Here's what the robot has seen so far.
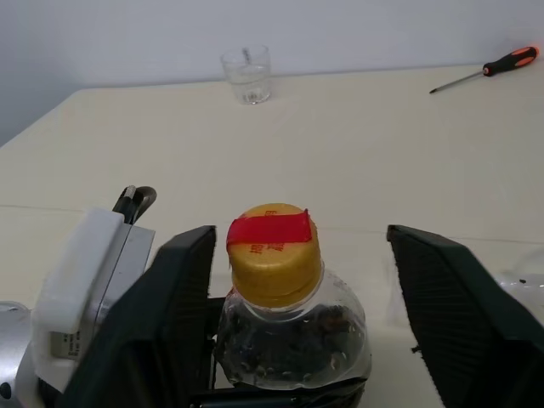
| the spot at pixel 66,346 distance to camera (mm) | 104 |
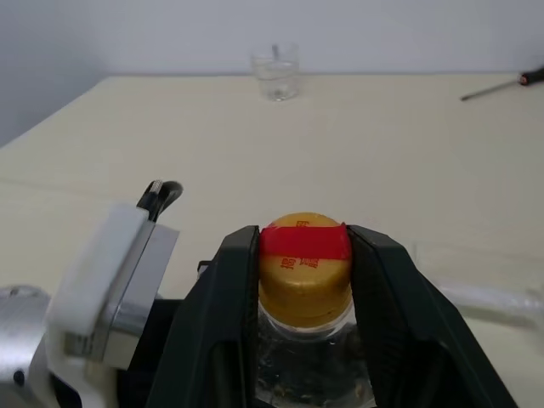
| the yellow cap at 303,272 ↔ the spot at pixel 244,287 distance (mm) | 24 |
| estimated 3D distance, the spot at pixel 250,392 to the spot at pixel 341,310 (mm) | 37 |
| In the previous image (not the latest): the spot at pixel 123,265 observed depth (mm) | 113 |
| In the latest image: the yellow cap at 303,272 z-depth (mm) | 87 |
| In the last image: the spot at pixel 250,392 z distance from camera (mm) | 68 |
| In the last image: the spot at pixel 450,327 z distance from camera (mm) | 61 |
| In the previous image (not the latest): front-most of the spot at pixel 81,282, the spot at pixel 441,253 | spot at pixel 441,253 |
